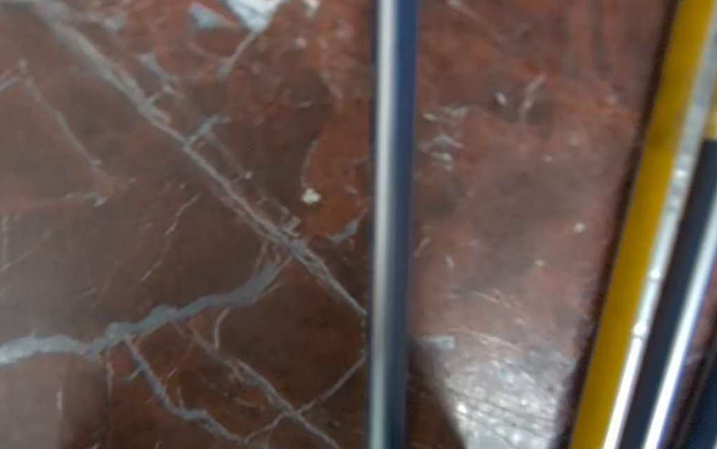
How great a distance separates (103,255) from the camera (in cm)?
7.8

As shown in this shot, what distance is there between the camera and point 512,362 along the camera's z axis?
0.320 ft

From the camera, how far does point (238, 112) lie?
0.078 m

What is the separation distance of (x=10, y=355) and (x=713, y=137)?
12.8 cm

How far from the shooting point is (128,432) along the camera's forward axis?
0.085 meters

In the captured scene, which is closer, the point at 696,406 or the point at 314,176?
the point at 314,176

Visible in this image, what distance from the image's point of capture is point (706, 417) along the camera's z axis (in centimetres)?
10.4

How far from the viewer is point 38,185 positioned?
73 millimetres

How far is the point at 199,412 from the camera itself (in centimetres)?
8.8

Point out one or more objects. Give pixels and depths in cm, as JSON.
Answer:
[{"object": "navy pencil", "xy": [391, 216], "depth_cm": 8.5}]

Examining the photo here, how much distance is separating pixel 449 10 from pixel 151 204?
0.193 feet

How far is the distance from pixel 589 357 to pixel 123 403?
0.091 meters

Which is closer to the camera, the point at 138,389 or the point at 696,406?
the point at 138,389

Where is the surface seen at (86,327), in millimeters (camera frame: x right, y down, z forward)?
(-52, 18, 80)

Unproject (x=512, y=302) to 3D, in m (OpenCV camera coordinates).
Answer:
(0.027, 0.014, 0.095)

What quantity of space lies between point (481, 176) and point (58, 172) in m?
0.075

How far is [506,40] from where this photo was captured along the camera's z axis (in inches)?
3.34
